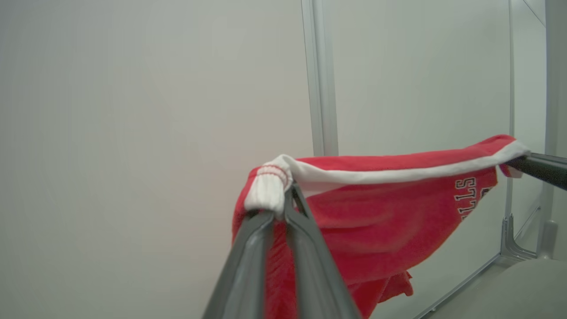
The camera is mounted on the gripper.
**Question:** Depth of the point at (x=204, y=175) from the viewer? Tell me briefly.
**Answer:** Around 34.2 cm.

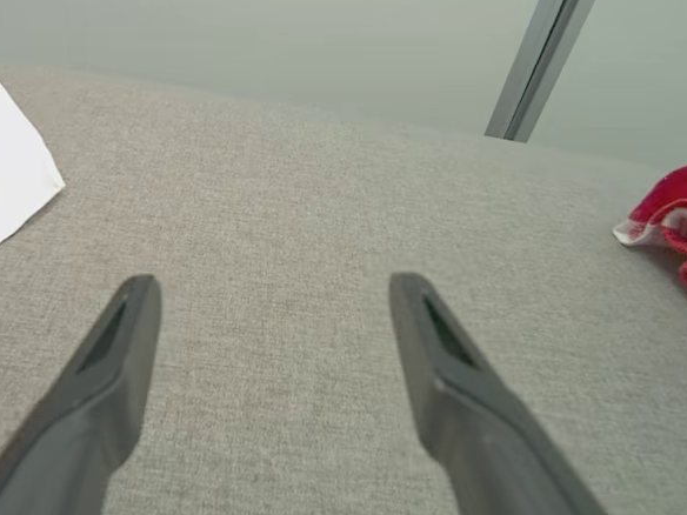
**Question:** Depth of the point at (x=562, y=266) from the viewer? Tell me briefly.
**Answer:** Around 30.9 cm.

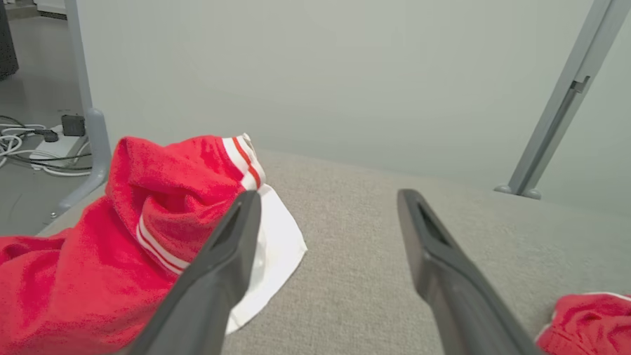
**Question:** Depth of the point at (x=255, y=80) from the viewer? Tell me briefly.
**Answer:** Around 72.8 cm.

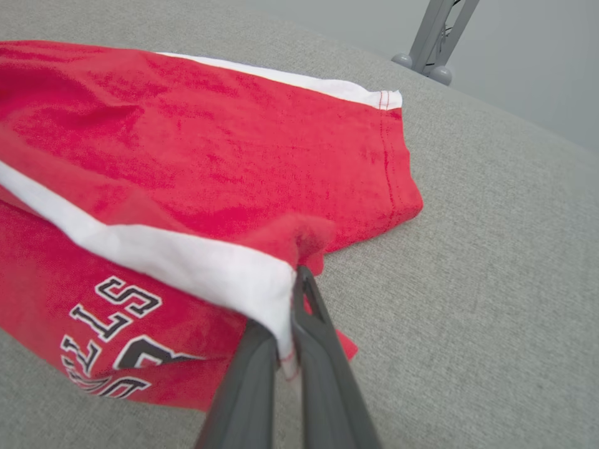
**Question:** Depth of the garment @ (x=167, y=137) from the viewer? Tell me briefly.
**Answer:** Around 19.9 cm.

